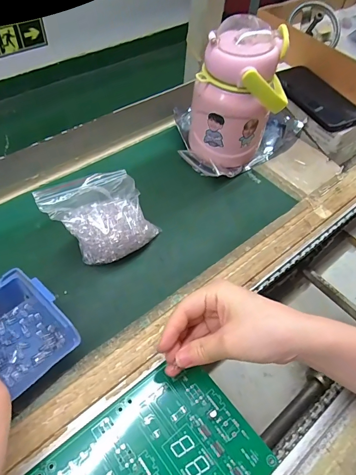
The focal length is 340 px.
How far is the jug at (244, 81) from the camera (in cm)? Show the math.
Endpoints: (250, 14), (230, 167)
Real span ≈ 19.6 cm
Span in pixels = √((250 - 230)² + (167 - 14)²) = 154 px
Distance = focal length · real span / span in pixels = 340 · 19.6 / 154 = 43.3 cm
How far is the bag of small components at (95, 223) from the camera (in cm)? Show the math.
Endpoints: (77, 179), (120, 259)
Real span ≈ 10.2 cm
Span in pixels = √((120 - 77)² + (259 - 179)²) = 91 px
Distance = focal length · real span / span in pixels = 340 · 10.2 / 91 = 38.1 cm
